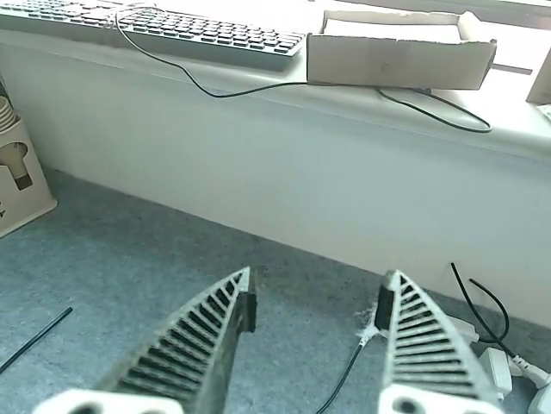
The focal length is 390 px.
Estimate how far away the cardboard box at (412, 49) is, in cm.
37.5
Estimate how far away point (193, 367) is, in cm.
8.9
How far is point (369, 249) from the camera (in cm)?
54.6
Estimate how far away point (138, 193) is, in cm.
67.9
